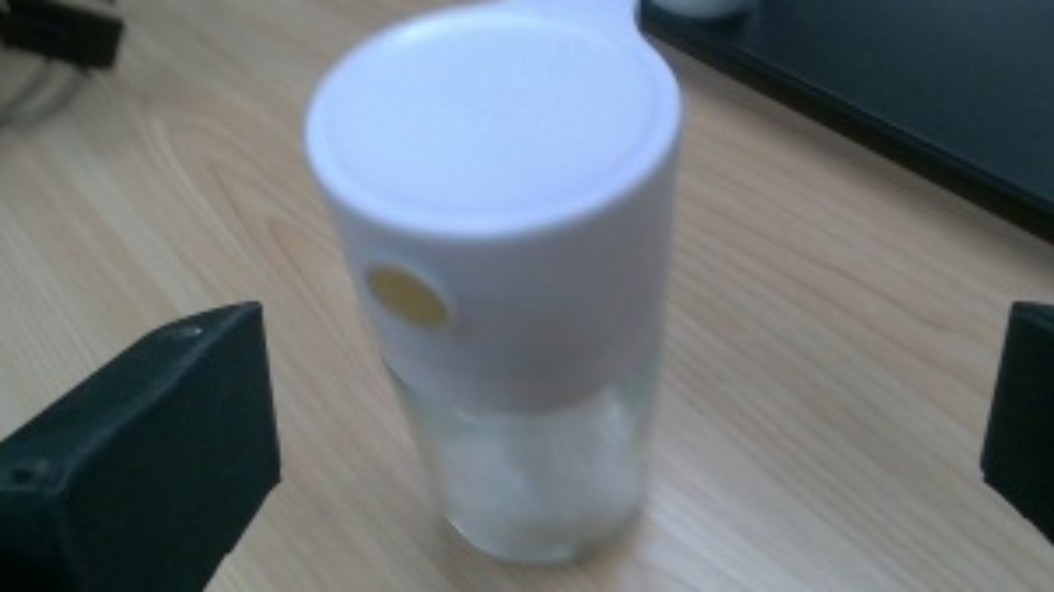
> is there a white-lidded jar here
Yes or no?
yes
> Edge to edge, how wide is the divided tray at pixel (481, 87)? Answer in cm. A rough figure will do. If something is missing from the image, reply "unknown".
unknown
